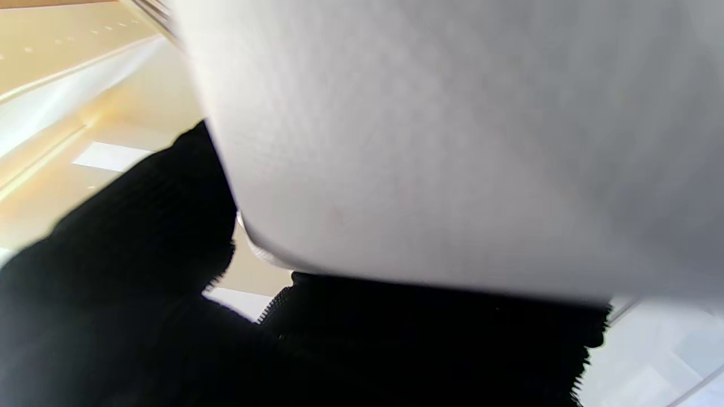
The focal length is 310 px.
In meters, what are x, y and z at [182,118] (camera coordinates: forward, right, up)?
(0.637, -0.352, 0.190)

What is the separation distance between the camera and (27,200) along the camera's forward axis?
0.63 meters

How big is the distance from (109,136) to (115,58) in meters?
0.17

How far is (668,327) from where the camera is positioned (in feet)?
1.65

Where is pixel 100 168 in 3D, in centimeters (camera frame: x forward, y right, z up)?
(62.9, -51.9, 8.5)

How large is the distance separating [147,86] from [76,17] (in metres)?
0.26

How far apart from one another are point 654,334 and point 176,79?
100.3 cm

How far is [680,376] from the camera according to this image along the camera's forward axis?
498 millimetres

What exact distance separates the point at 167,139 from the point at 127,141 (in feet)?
0.28

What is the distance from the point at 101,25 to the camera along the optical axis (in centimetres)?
67.3

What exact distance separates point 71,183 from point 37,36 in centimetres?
36.7

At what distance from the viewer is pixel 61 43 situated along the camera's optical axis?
675 mm

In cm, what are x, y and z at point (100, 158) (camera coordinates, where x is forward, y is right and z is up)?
(63.1, -51.9, 10.7)

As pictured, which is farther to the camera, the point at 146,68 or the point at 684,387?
the point at 146,68

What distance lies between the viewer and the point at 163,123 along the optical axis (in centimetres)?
63.6

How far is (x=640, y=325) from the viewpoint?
510 millimetres

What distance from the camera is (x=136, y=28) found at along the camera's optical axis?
0.67 meters

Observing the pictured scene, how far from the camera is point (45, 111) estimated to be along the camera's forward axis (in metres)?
0.65

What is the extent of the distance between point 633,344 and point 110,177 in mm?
1013
